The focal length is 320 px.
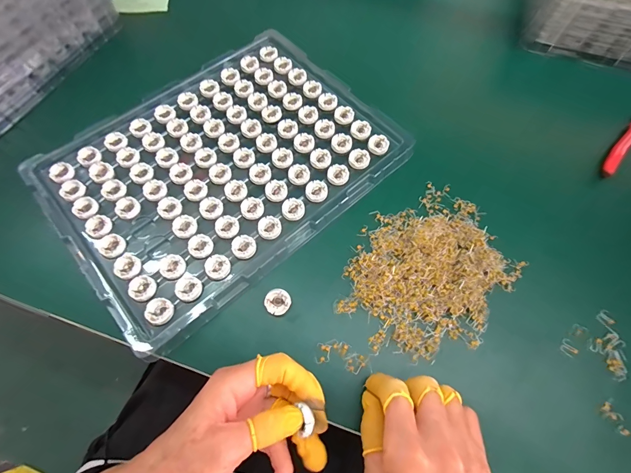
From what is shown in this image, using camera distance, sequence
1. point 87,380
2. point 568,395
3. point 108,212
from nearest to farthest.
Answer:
point 568,395, point 108,212, point 87,380

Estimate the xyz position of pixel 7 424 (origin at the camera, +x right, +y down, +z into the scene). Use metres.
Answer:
(-0.897, 0.547, 0.920)

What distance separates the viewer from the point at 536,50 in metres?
0.447

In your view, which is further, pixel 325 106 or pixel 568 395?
pixel 325 106

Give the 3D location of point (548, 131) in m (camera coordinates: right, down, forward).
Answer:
(0.358, -0.162, 0.511)

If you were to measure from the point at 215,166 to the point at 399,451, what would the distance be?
0.996ft

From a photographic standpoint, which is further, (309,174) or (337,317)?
(309,174)

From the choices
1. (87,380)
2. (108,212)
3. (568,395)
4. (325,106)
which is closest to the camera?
(568,395)

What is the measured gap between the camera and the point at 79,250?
0.302 m

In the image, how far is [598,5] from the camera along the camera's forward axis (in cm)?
40.4

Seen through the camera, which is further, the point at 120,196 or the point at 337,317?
the point at 120,196

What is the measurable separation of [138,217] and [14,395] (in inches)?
42.26

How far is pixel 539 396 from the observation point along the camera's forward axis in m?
0.280

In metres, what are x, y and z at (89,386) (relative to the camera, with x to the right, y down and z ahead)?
(-0.719, 0.477, 1.011)

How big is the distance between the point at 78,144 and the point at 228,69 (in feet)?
0.644

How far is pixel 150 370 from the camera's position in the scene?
42.3cm

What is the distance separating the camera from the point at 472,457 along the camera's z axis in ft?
0.699

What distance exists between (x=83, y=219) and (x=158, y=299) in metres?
0.121

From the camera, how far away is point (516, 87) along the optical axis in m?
0.531

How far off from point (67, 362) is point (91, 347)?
0.072 meters

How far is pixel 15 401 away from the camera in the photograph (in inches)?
37.02

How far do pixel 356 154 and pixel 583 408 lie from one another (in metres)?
0.307

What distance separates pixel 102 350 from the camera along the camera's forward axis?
40.94 inches
